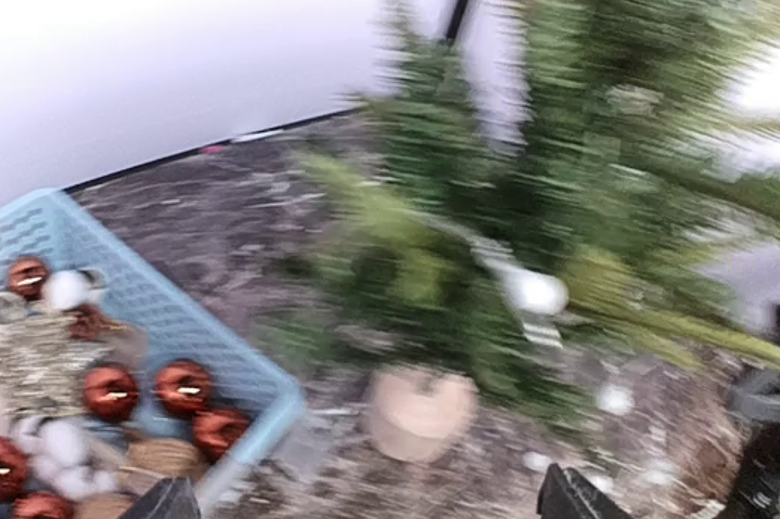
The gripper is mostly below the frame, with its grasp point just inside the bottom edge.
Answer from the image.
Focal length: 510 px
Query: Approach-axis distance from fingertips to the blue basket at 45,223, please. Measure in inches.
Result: 12 inches
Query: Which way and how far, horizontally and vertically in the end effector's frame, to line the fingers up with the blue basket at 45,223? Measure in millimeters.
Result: left 280 millimeters / down 65 millimeters
